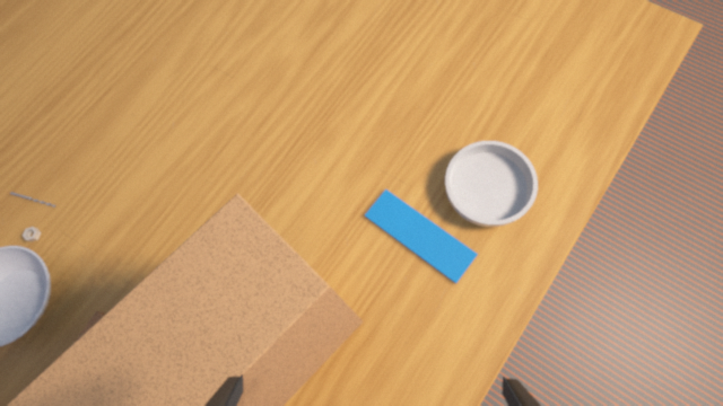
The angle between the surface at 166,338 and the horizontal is 0 degrees.
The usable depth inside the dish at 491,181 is 15 mm.
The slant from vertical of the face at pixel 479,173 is 90 degrees.
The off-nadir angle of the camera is 19 degrees.
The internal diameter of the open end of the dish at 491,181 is 77 mm.
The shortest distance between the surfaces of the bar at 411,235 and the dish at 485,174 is 20 mm.
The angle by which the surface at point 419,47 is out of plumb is 90 degrees.
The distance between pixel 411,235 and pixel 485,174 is 95 mm.
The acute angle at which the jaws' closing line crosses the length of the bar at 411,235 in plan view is 38 degrees.
